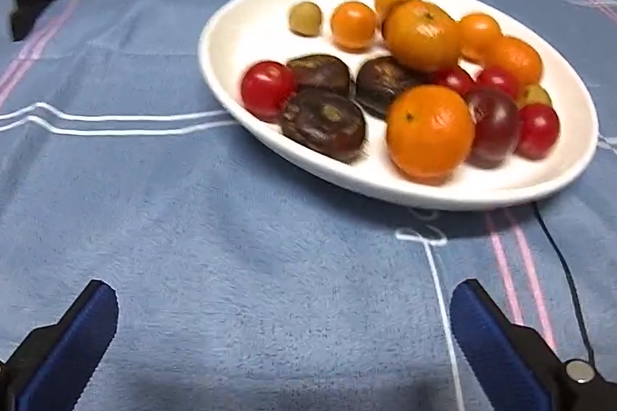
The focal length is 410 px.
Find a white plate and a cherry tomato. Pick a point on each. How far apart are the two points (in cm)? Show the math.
White plate: at (249, 30), depth ≈ 27.5 cm
Cherry tomato: at (268, 84), depth ≈ 20.1 cm
Difference across the image ≈ 5.7 cm
Depth difference = 27.5 - 20.1 = 7.4 cm
Total distance = sqrt(difference across the image^2 + depth difference^2) = sqrt(5.7^2 + 7.4^2) = 9.3 cm
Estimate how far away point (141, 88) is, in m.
0.257
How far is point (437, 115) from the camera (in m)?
0.174
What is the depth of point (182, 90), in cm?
25.7
